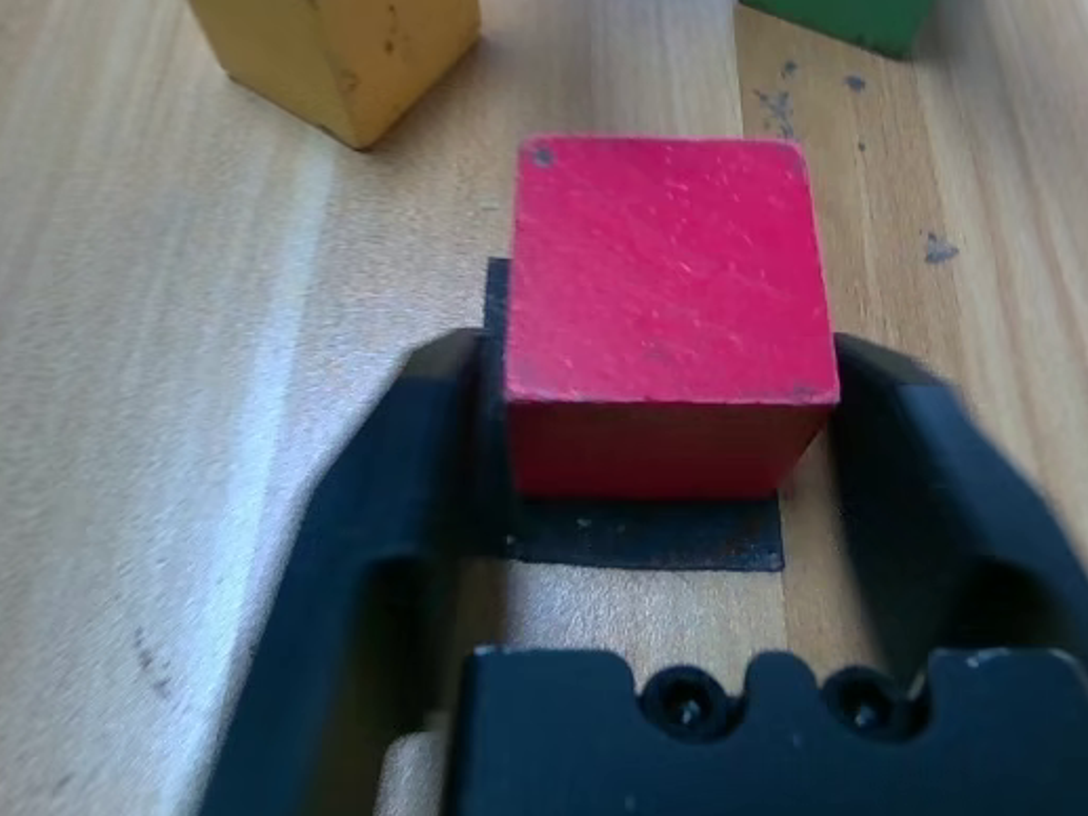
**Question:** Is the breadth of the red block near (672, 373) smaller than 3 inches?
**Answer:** Yes.

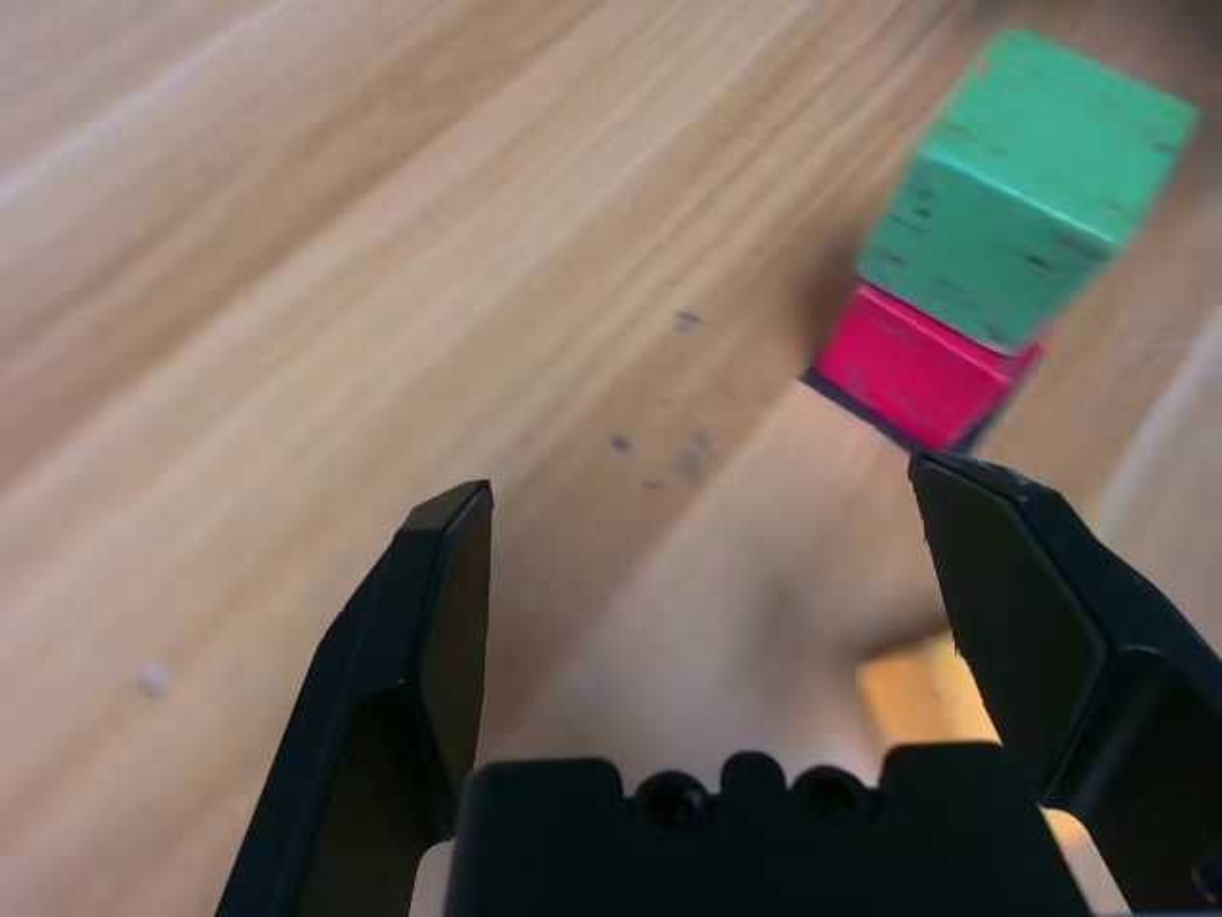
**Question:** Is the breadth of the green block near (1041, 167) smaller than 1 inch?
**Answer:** No.

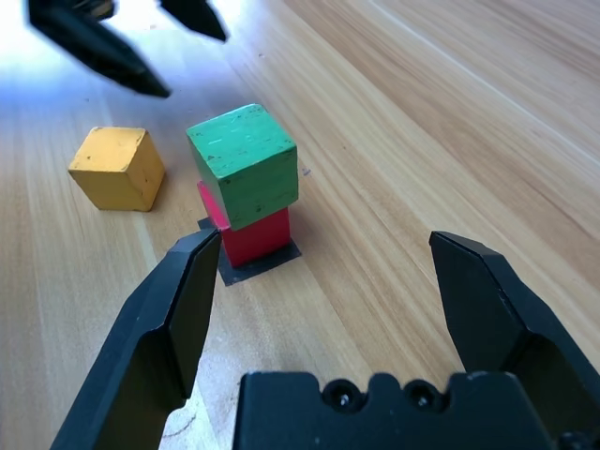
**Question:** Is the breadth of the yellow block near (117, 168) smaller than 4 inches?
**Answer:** Yes.

